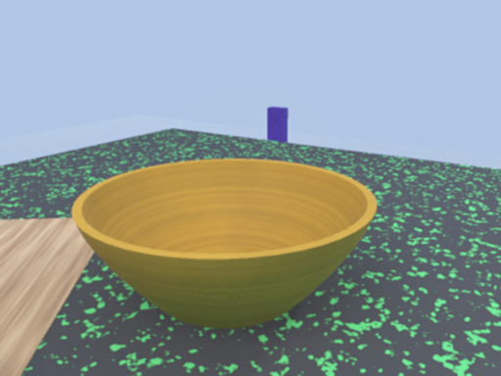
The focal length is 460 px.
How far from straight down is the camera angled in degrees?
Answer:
72 deg
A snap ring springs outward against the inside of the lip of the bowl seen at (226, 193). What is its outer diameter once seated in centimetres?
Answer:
16.5 centimeters
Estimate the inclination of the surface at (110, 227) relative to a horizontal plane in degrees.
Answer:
59 deg
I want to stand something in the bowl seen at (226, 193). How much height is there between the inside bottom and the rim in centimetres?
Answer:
5.6 centimeters
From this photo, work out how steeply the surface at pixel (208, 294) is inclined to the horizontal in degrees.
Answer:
58 deg
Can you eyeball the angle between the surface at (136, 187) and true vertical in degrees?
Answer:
24 deg
